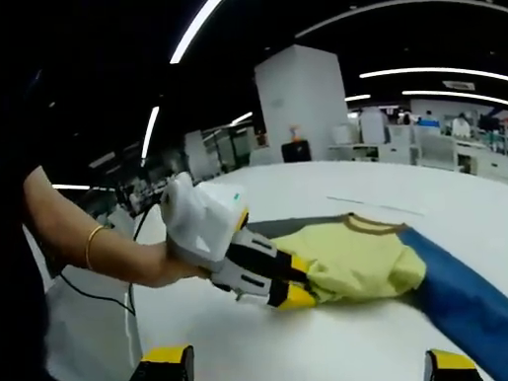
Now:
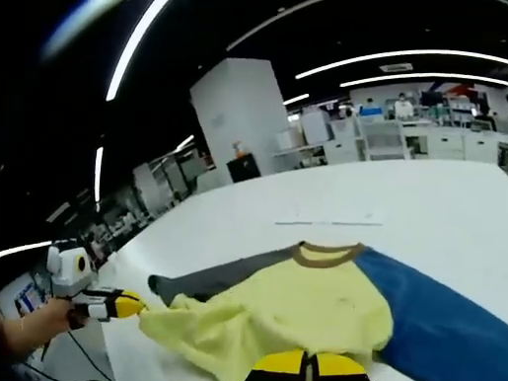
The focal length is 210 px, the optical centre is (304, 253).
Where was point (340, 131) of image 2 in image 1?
[397, 136]
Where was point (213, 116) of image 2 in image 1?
[274, 98]
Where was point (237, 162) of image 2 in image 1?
[291, 146]
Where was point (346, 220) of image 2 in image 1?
[393, 206]
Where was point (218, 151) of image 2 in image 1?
[274, 132]
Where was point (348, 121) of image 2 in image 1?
[405, 128]
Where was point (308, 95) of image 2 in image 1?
[369, 96]
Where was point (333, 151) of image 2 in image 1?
[387, 154]
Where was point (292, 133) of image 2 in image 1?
[349, 129]
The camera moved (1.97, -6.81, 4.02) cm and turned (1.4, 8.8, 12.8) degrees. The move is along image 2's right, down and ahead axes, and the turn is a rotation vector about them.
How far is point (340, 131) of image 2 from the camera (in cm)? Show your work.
In image 1: (397, 136)
Lens distortion: too large to triangulate
Depth ≈ 204.4 cm
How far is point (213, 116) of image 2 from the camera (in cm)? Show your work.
In image 1: (274, 98)
Lens distortion: too large to triangulate
Depth ≈ 256.8 cm
